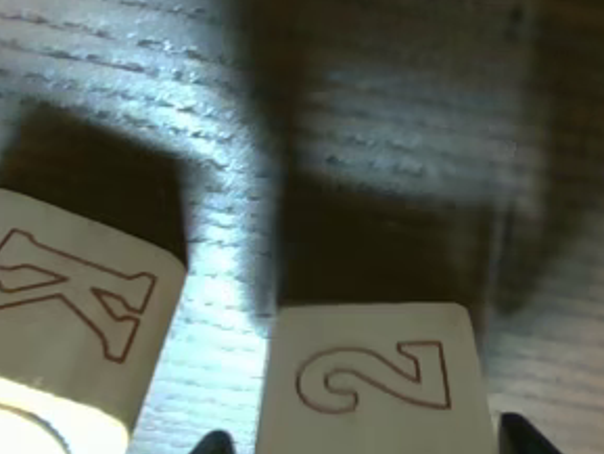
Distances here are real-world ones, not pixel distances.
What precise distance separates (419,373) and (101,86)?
5.5 centimetres

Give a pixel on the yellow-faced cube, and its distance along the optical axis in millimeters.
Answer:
(1, 406), 77 millimeters

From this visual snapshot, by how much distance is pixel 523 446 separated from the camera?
0.08 metres

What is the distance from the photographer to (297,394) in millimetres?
90

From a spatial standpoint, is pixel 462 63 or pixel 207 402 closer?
pixel 462 63

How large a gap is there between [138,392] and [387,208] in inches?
1.57

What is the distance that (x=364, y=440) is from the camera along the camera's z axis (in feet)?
0.27

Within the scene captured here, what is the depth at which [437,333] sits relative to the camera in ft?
0.31

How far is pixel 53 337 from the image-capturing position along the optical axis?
0.08 m

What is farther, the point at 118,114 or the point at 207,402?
the point at 207,402

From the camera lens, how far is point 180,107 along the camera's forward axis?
3.45 inches

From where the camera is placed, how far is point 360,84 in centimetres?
8.3

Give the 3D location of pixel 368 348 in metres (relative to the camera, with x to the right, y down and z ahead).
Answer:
(0.010, 0.017, 0.095)

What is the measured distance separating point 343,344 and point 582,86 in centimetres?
4.7

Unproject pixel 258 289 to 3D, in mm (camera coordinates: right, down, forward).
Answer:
(-6, 9, 103)

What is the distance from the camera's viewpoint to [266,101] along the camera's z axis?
86 mm
